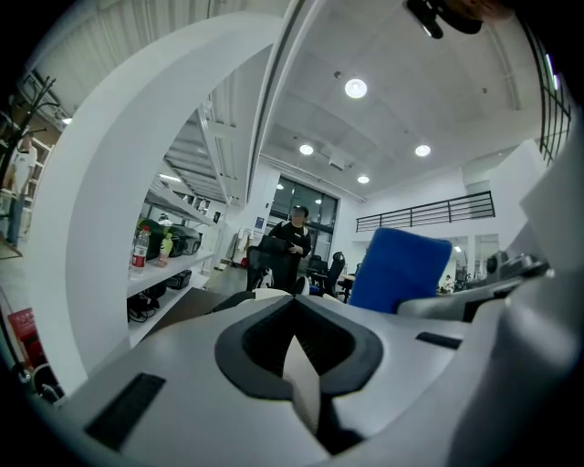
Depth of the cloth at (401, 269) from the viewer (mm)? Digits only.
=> 93
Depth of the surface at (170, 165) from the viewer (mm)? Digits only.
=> 1071
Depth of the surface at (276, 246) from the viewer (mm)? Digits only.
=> 1445
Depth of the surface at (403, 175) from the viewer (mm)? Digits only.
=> 5415
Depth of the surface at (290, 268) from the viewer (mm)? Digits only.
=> 1533
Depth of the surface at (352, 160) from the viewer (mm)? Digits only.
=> 5858
